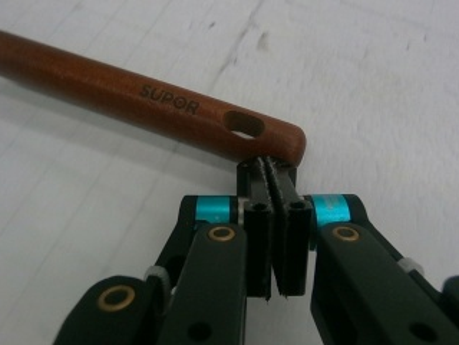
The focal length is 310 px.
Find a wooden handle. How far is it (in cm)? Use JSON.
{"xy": [227, 130], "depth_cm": 9.6}
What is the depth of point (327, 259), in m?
0.064
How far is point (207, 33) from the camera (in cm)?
14.1
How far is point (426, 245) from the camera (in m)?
0.108
